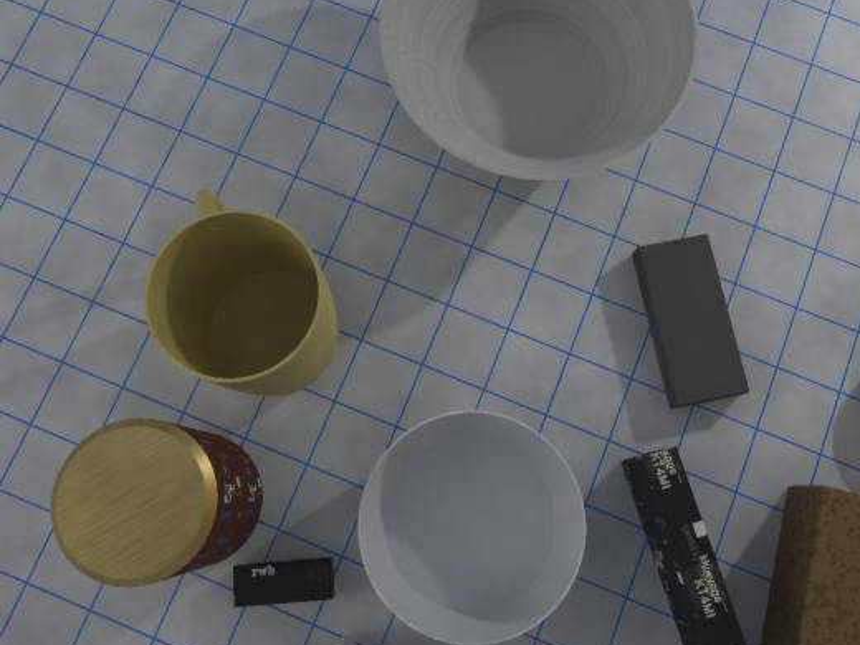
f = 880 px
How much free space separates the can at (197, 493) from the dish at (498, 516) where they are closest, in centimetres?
Approximately 5.8 cm
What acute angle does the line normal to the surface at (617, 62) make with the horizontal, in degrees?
Approximately 30°
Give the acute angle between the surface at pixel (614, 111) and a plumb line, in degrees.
Approximately 30°
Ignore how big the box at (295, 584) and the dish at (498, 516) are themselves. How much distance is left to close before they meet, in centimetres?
Approximately 2.5 cm
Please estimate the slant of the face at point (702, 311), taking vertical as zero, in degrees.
Approximately 90°
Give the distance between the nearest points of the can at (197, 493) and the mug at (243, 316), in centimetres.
Approximately 2.4 cm
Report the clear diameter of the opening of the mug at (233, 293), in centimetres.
Approximately 8.1 cm
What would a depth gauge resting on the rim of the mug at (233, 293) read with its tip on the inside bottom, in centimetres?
Approximately 9.9 cm
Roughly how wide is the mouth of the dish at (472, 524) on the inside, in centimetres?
Approximately 11.4 cm
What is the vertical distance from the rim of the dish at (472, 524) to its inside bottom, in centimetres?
Approximately 4.6 cm
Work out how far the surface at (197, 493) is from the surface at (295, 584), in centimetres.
Approximately 11.1 cm
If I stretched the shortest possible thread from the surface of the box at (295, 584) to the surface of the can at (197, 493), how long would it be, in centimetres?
Approximately 0.6 cm
